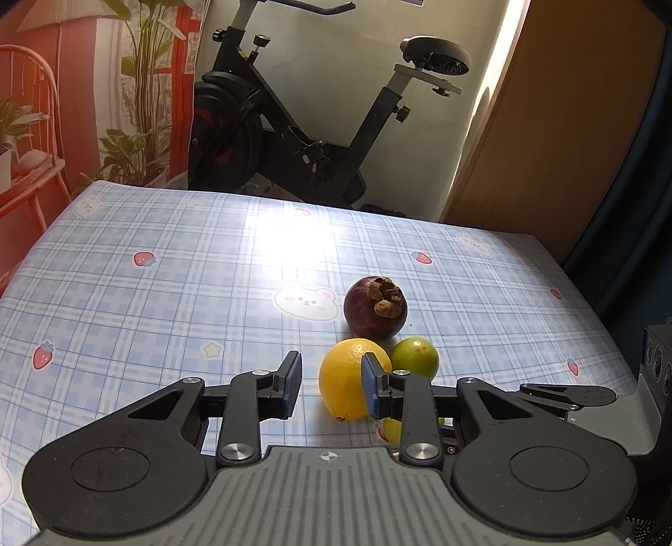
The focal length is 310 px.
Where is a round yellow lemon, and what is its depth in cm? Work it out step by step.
Position in the image: (339, 381)
Opposite edges: (330, 414), (370, 340)
Apparent span = sqrt((370 - 330)^2 + (414 - 340)^2) = 84 px
Real span: about 6.2 cm
Distance = focal length * real span / apparent span = 310 * 6.2 / 84 = 22.9 cm
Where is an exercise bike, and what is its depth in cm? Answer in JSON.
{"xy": [232, 146], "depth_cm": 103.4}
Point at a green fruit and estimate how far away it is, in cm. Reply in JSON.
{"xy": [416, 355], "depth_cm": 24.7}
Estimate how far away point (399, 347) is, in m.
0.256
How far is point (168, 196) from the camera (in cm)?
41.0
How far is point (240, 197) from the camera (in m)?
0.446
